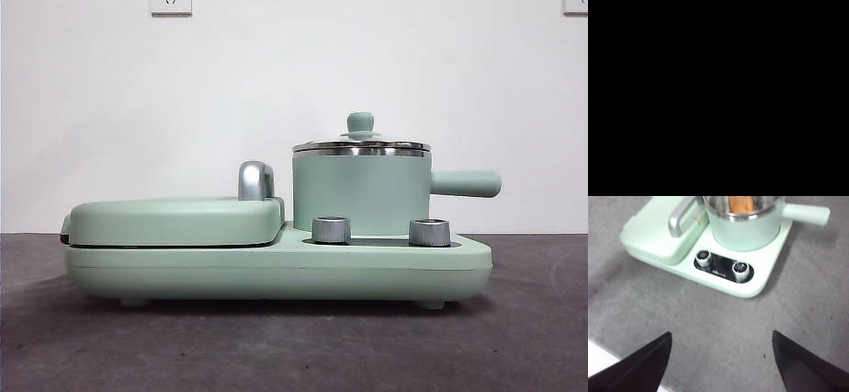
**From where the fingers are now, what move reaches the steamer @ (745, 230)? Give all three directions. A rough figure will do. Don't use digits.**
Four centimetres to the right / six centimetres up / twenty-six centimetres forward.

